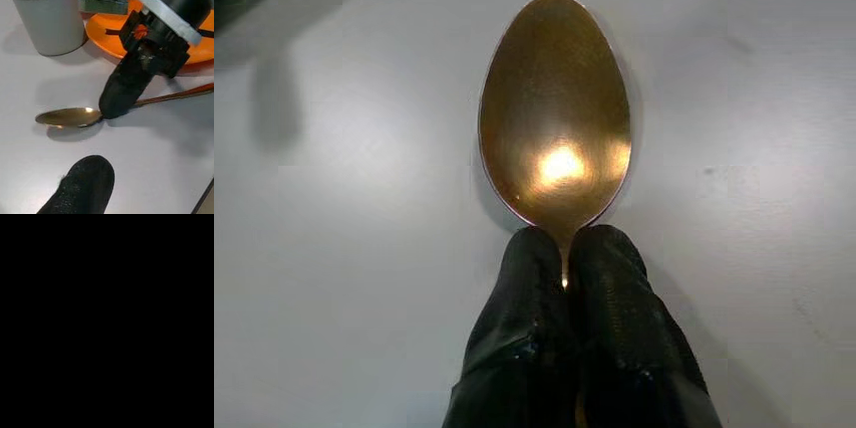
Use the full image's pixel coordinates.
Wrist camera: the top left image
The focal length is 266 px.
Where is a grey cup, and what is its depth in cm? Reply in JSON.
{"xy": [52, 20], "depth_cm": 32.2}
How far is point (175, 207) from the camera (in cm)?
21.7
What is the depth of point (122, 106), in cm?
26.6
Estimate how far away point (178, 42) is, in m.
0.21
